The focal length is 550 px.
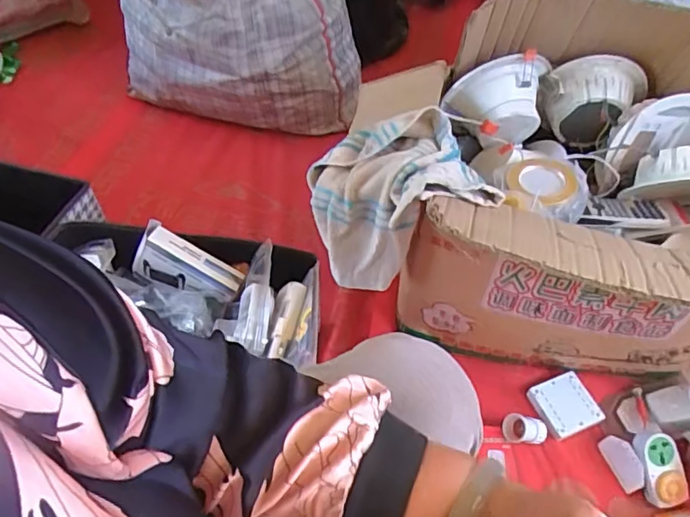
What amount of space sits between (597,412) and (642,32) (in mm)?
572

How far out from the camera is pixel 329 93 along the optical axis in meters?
1.27

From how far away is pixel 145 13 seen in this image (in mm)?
1226

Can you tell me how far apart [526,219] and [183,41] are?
0.86m

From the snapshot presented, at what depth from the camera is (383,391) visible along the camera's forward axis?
0.35 metres

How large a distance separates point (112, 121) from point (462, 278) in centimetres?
107.2

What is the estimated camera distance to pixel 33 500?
7.82 inches

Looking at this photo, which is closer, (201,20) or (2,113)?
(201,20)

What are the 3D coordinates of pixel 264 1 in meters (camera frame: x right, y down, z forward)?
(-0.160, -0.508, 1.078)

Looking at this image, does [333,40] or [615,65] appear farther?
[333,40]

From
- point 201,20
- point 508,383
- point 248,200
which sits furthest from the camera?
point 248,200

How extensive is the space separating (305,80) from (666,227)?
30.94 inches

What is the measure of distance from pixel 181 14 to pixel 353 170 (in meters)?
0.65

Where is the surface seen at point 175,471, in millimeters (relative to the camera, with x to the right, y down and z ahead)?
(-95, 120, 307)

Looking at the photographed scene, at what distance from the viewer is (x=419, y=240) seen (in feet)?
2.49

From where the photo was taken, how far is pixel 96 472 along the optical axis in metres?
0.24

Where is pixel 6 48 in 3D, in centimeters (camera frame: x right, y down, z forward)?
(-101.5, -63.0, 163.5)

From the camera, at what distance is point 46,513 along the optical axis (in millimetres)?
201

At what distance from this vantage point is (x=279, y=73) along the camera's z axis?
1197mm

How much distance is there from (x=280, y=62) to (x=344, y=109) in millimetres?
226

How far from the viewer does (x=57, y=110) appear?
1442mm

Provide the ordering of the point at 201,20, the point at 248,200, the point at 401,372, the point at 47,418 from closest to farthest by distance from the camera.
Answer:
the point at 47,418 < the point at 401,372 < the point at 201,20 < the point at 248,200

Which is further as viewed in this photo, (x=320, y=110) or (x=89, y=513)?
(x=320, y=110)
